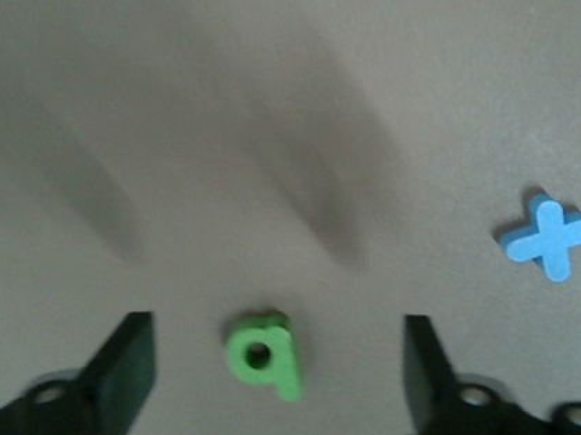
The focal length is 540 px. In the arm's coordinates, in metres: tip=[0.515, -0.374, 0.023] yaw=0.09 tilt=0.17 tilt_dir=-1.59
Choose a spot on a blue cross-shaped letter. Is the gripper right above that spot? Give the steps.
Blue cross-shaped letter: at (546, 241)
Where the gripper would land: (284, 301)
Offset right in the picture ≈ 0.089 m
Offset up in the picture ≈ 0.025 m
Picture right, in the arm's axes = (cos(yaw), sin(yaw)) = (cos(0.09), sin(0.09)) = (0.996, 0.090)
Picture up, in the arm's axes = (-sin(yaw), cos(yaw)) = (-0.090, 0.996)
Move = offset right × picture right + offset up × picture up = 0.089 × (0.996, 0.090) + 0.025 × (-0.090, 0.996) = (0.086, 0.033) m
Goal = tip + move = (0.515, -0.374) + (0.086, 0.033) = (0.601, -0.341) m
Length of the move = √(0.086² + 0.033²) = 0.092 m
Lined up (within 0.02 m)? 0.092 ≥ 0.02, so no
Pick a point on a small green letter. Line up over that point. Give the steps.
Small green letter: at (262, 359)
Where the gripper would land: (284, 301)
Offset right in the picture ≈ -0.010 m
Offset up in the picture ≈ -0.023 m
Picture right, in the arm's axes = (cos(yaw), sin(yaw)) = (cos(0.09), sin(0.09)) = (0.996, 0.090)
Picture up, in the arm's axes = (-sin(yaw), cos(yaw)) = (-0.090, 0.996)
Move = offset right × picture right + offset up × picture up = -0.010 × (0.996, 0.090) + (-0.023) × (-0.090, 0.996) = (-0.008, -0.024) m
Goal = tip + move = (0.515, -0.374) + (-0.008, -0.024) = (0.507, -0.398) m
Length of the move = √((-0.008)² + (-0.024)²) = 0.025 m
Lined up already (within 0.02 m)? 0.025 ≥ 0.02, so no
